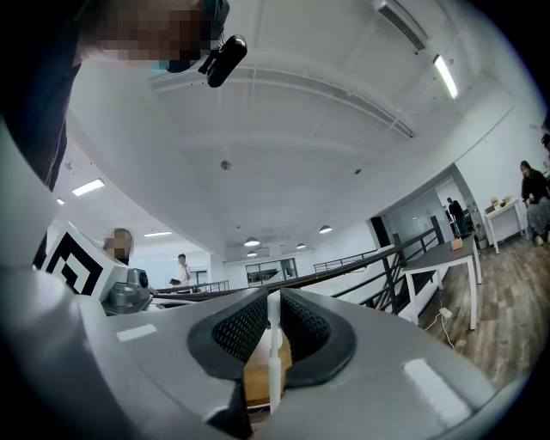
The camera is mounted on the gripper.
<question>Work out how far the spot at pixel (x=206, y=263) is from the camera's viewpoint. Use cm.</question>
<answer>About 491.3cm.</answer>
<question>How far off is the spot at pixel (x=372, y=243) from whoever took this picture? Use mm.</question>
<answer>Around 4332mm.</answer>
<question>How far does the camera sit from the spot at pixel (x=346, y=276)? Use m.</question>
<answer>About 5.536m from the camera.</answer>
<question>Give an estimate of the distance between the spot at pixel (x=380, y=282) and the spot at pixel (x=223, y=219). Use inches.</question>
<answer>Roughly 215.5in.</answer>
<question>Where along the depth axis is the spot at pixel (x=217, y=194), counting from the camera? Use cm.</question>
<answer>Maybe 366.8cm.</answer>
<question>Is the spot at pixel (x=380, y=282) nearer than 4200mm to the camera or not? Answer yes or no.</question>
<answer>Yes</answer>
